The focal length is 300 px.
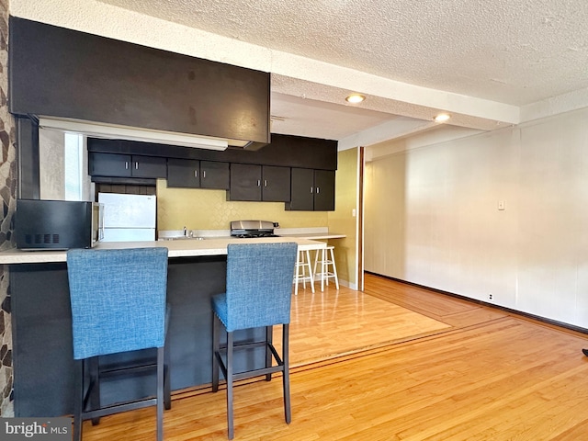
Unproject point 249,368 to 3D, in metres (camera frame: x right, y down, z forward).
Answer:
(-0.34, 1.12, 2.30)

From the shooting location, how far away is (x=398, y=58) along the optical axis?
2342 millimetres

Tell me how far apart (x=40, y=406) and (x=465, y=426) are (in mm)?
2481

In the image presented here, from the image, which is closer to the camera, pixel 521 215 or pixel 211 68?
pixel 211 68

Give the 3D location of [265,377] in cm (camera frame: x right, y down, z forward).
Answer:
(-21, 118, 230)

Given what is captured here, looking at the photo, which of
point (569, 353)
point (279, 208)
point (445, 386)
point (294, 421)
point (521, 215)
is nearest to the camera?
point (294, 421)

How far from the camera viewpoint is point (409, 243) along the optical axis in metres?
5.26

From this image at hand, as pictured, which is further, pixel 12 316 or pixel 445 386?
pixel 445 386

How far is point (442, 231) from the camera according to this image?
4664mm

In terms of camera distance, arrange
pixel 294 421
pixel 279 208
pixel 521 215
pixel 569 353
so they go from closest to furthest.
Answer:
1. pixel 294 421
2. pixel 569 353
3. pixel 521 215
4. pixel 279 208

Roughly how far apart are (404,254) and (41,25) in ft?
17.2

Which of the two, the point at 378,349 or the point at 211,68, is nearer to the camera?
the point at 211,68

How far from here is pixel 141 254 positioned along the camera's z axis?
1446 mm

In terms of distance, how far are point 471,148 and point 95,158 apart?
4977 millimetres

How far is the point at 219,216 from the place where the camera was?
4.71 metres

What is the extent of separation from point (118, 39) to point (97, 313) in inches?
62.8

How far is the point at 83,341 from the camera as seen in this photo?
4.74 ft

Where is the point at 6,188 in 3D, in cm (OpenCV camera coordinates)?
(-155, -17, 164)

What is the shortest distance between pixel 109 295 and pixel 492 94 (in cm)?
373

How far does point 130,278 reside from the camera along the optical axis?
146 centimetres

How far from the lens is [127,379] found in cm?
196

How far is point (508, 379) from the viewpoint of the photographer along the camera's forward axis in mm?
2279

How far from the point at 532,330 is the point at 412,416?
2.25 metres
